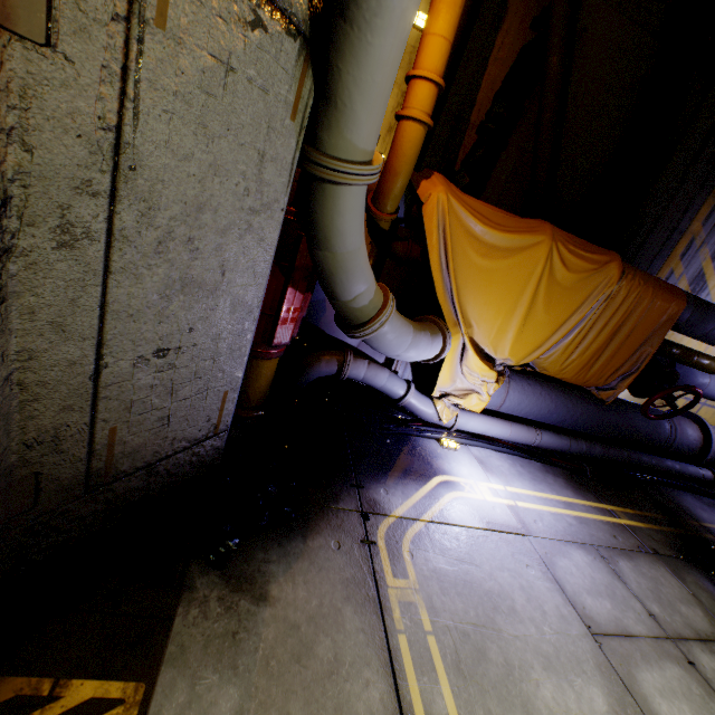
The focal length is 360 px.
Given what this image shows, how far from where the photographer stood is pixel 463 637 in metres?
2.03

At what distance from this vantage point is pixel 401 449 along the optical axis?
3545 millimetres

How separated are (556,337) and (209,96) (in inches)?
167

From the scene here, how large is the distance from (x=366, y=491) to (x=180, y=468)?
1.39 meters

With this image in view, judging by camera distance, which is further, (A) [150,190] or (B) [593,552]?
(B) [593,552]

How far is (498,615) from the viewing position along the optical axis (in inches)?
88.2

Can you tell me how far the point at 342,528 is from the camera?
2.42m

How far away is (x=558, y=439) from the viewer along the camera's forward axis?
4453 millimetres

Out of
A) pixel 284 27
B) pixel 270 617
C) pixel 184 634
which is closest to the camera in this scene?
pixel 284 27

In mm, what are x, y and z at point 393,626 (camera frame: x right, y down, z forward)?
(198, 1468, 1953)

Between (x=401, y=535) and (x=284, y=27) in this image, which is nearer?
(x=284, y=27)

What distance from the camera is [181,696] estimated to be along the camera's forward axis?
1.42 m

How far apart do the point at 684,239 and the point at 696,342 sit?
6.64 feet

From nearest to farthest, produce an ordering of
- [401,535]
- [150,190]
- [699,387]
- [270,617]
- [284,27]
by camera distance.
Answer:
1. [150,190]
2. [284,27]
3. [270,617]
4. [401,535]
5. [699,387]

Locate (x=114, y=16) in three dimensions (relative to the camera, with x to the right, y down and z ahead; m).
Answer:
(-0.66, -0.92, 0.96)

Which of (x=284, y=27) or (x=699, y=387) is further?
(x=699, y=387)

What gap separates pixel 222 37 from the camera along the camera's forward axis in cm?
122

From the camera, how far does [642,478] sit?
4.79m

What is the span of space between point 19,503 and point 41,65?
1.47m

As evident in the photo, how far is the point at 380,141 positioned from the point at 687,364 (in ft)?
17.2

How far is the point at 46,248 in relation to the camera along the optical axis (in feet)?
3.52

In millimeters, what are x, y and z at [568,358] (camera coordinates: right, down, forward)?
(2701, 7, 4586)

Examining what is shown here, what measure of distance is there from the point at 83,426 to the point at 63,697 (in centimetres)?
95
